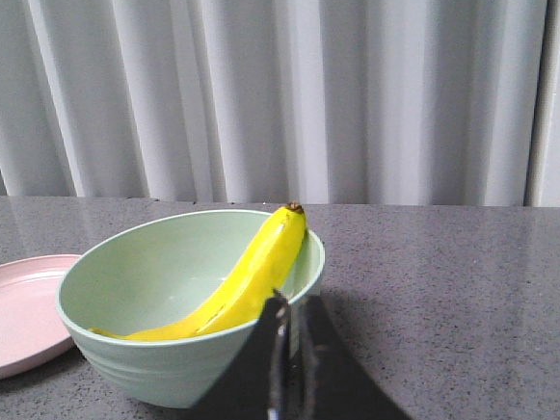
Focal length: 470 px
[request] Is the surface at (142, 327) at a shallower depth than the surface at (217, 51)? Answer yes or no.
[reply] yes
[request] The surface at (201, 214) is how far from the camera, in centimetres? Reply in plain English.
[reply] Approximately 45.3 cm.
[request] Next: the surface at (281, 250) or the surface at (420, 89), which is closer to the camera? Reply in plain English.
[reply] The surface at (281, 250) sits closer.
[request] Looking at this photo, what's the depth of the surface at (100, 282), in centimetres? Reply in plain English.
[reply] Maybe 39.8 cm.
